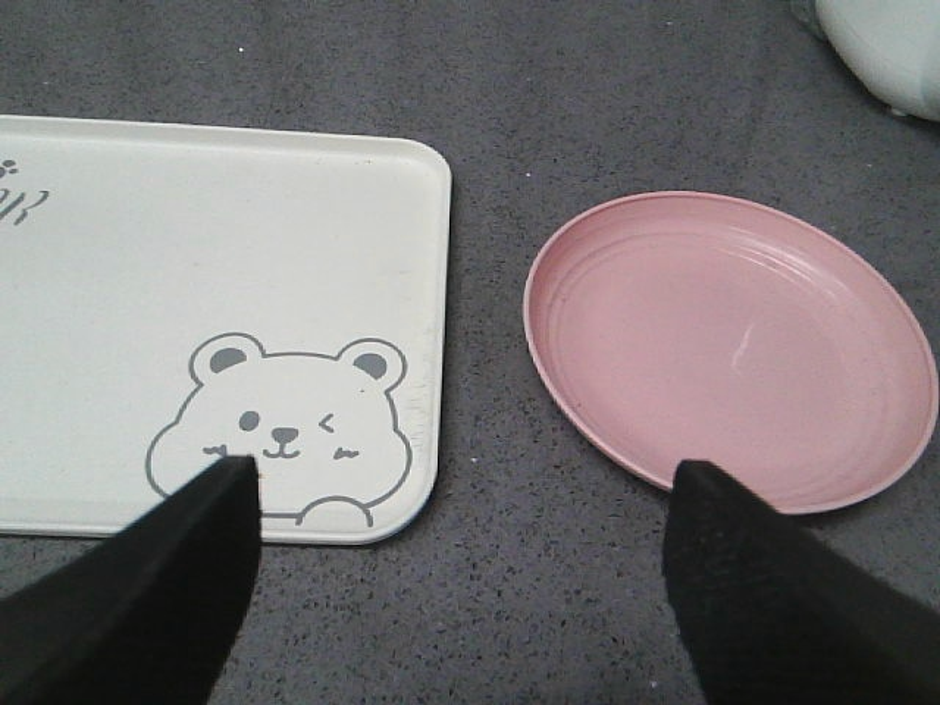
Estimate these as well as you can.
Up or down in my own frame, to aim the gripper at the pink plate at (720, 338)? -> down
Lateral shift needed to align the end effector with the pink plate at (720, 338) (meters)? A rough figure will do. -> right 0.13
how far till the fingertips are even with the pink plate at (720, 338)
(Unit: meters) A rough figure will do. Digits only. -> 0.25
